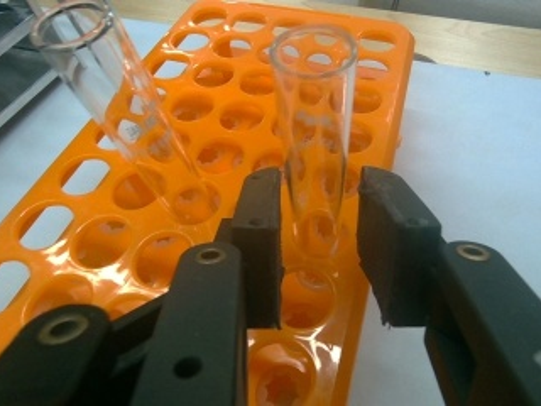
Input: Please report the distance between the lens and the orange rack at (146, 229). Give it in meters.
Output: 0.124 m
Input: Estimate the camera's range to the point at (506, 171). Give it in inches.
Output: 7.3 in
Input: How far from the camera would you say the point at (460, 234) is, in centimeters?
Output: 16.6 cm
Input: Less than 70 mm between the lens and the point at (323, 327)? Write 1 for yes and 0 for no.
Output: 0
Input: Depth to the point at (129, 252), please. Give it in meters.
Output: 0.119 m
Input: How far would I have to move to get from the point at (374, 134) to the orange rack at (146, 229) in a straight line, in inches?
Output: 3.5 in
